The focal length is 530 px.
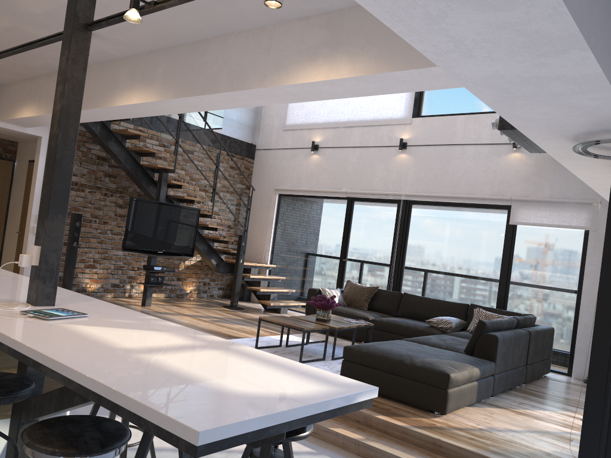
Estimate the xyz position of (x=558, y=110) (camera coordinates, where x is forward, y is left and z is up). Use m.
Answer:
(2.78, -1.33, 0.67)

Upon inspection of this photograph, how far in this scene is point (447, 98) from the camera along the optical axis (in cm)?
779

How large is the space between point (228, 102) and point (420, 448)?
9.63 feet

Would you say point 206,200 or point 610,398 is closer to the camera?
point 610,398

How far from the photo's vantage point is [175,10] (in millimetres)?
3648

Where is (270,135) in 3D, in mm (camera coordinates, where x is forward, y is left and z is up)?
(9915, 654, 1903)

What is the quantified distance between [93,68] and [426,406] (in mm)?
4372

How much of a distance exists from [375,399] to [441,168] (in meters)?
4.34

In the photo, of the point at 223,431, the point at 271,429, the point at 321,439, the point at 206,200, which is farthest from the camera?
the point at 206,200

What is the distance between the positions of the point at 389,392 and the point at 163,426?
3252 mm

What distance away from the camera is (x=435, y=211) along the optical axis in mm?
7769

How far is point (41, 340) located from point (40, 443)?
1.25ft

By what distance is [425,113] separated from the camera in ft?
26.3

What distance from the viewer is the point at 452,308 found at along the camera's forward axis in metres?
6.87

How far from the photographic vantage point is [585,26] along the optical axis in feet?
6.32

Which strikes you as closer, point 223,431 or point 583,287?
point 223,431

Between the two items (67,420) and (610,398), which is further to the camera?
(610,398)

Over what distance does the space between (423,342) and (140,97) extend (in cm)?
355

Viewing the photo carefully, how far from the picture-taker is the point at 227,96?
4037 millimetres

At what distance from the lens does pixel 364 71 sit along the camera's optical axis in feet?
10.3

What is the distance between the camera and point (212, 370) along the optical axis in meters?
1.82

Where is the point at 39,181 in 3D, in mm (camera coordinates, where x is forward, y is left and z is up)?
(7090, 3562, 745)

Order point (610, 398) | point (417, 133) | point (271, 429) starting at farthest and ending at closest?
point (417, 133) → point (610, 398) → point (271, 429)
